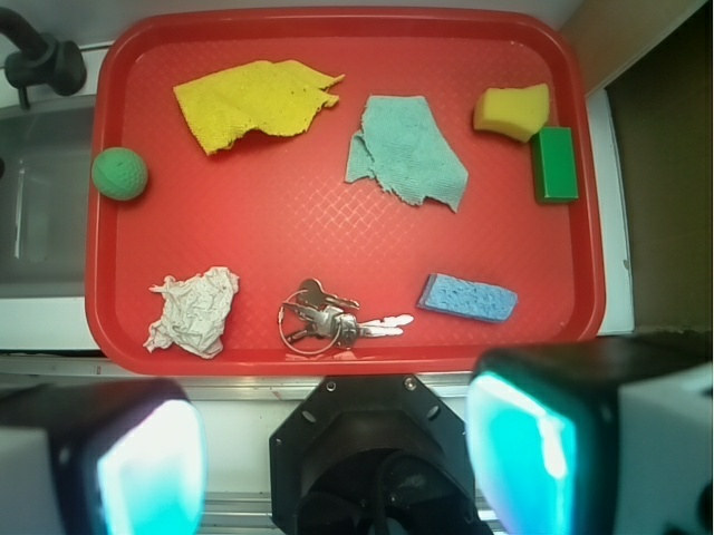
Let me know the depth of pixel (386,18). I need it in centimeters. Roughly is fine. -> Roughly 32 cm
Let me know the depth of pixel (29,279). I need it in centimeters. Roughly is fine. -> Roughly 32 cm
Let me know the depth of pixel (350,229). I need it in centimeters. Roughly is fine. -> Roughly 32 cm
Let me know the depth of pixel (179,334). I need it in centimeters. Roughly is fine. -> Roughly 29 cm
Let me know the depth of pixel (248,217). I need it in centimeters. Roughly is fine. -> Roughly 32 cm
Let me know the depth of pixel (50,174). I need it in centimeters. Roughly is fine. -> Roughly 33 cm
